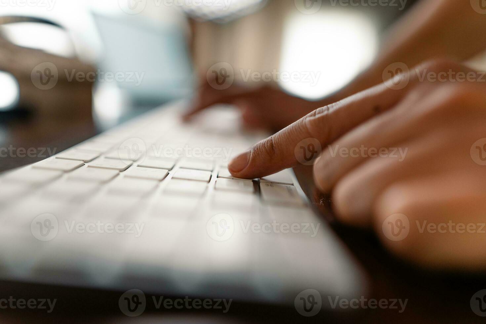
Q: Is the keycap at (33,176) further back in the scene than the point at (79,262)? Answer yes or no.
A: Yes
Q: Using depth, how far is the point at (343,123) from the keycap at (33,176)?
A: 10.1 centimeters
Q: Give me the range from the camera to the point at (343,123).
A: 11.9 centimeters
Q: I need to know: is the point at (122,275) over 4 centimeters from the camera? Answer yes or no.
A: Yes
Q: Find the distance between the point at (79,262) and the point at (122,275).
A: 0.9 centimeters
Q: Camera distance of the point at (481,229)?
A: 7.5 centimeters
